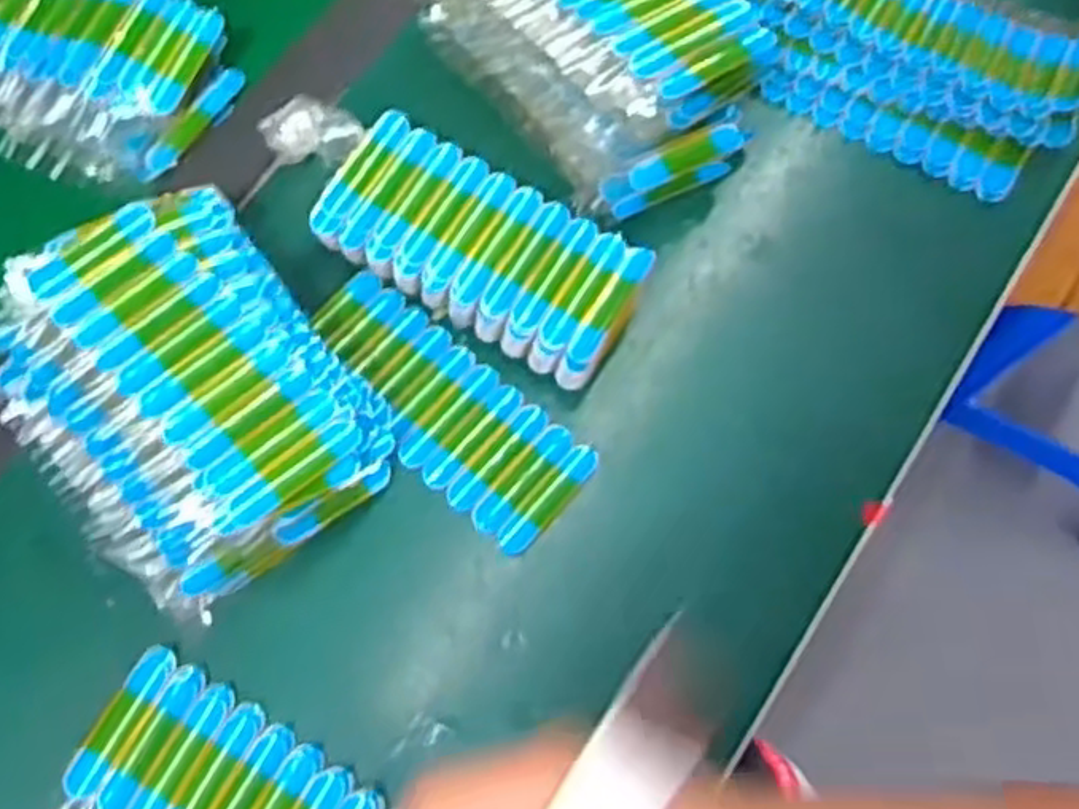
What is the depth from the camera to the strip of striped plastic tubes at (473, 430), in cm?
48.9
